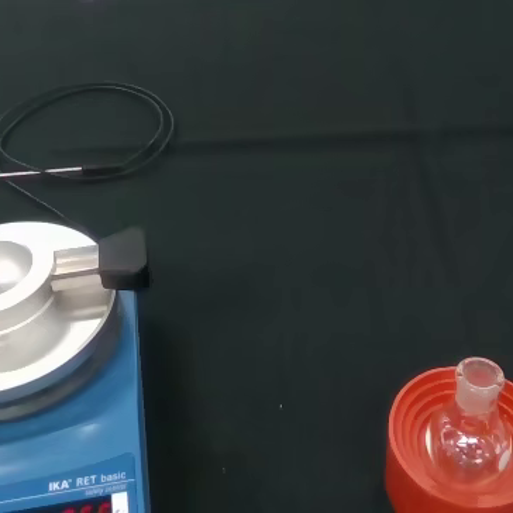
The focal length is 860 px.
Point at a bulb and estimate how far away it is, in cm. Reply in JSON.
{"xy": [465, 439], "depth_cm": 49.4}
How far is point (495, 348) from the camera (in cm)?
61.5
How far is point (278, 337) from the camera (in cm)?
62.7
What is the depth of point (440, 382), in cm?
53.4
